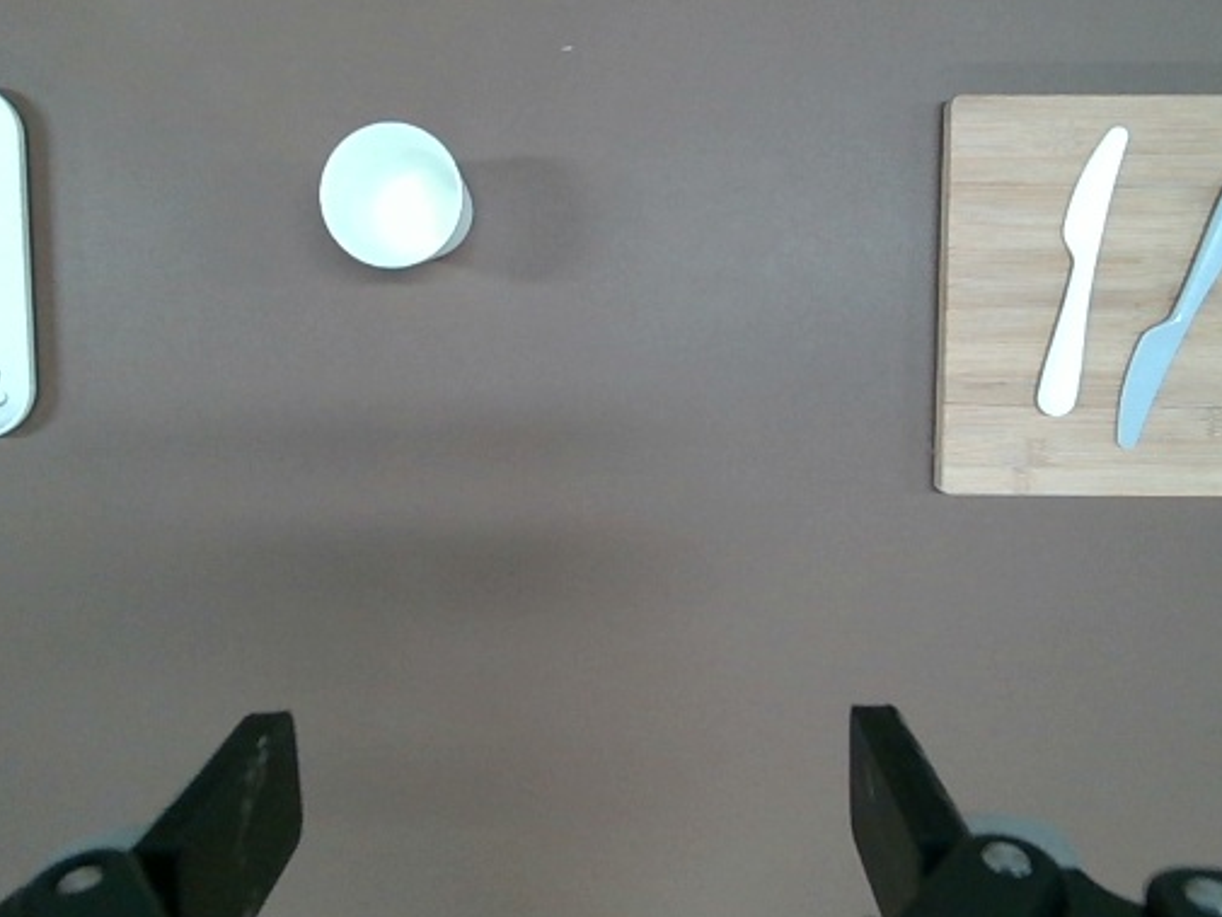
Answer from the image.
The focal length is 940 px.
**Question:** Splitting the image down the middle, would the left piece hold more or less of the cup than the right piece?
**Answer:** More

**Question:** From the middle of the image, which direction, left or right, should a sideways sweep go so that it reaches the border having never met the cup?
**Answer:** Right

